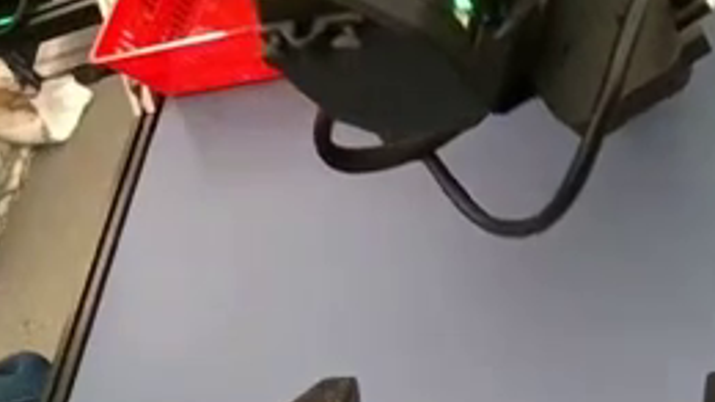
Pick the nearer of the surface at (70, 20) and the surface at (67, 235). the surface at (70, 20)
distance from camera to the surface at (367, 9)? Approximately 22.8 centimeters.
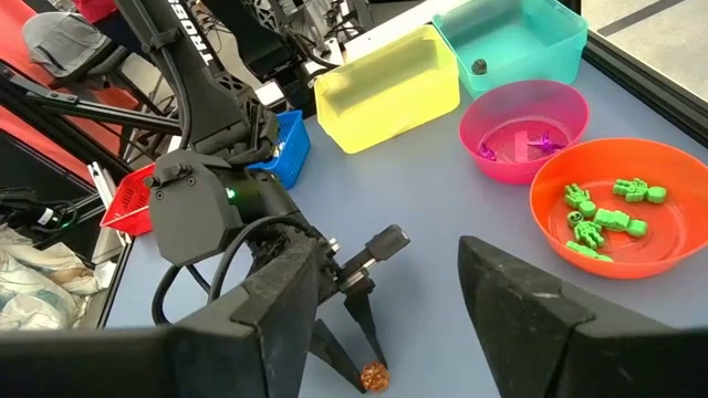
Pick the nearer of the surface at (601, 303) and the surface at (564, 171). the surface at (601, 303)
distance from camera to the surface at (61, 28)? Approximately 250.8 centimeters.
